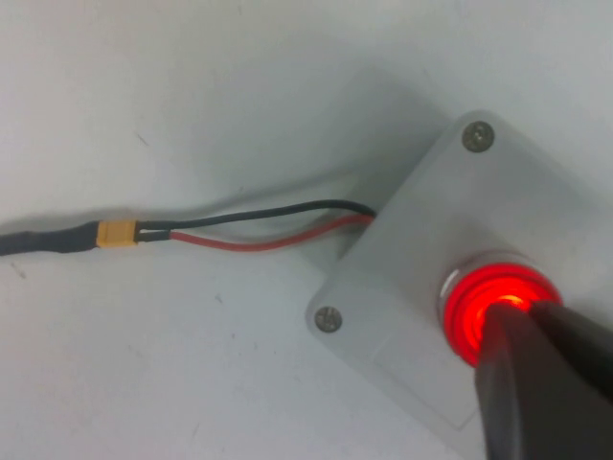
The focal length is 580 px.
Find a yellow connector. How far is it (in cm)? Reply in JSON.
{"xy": [116, 234], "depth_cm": 23.4}
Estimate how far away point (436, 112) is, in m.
0.210
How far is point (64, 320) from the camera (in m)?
0.248
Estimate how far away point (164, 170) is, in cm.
23.3
